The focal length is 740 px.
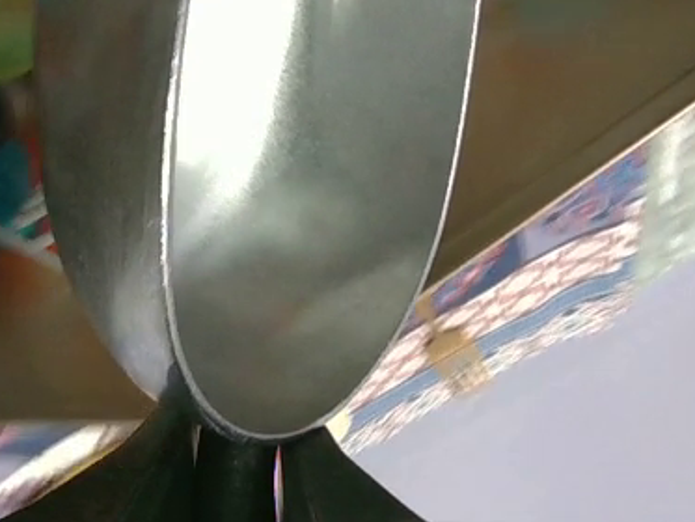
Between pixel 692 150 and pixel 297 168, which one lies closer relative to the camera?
pixel 297 168

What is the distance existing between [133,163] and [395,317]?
0.257ft

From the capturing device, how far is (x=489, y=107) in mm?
195

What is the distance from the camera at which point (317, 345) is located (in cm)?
14.0

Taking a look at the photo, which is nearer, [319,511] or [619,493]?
[319,511]

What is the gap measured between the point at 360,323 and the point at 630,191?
258 mm

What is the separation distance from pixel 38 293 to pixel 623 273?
39.7 centimetres

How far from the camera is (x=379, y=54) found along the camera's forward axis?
15.3 cm

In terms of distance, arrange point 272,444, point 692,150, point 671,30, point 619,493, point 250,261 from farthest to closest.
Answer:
point 619,493 > point 692,150 > point 671,30 > point 250,261 > point 272,444

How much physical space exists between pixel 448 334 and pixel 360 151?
0.293 m

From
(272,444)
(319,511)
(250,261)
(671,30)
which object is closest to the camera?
(319,511)

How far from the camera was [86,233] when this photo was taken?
0.097m

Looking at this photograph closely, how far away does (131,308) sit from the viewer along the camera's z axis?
9.6 centimetres

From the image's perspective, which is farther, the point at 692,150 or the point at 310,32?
the point at 692,150

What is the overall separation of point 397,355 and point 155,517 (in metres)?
0.348

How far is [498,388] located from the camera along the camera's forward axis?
2.010 feet

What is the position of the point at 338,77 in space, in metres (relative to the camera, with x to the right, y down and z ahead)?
(-0.002, -0.038, 0.154)

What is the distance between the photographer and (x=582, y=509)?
1.831ft

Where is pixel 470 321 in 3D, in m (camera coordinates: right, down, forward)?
(0.071, 0.036, 0.436)

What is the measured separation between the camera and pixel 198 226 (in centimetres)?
14.2

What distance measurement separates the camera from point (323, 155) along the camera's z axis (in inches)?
6.11

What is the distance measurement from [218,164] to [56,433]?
197mm

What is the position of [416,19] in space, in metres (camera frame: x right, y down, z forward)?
(0.013, -0.047, 0.150)
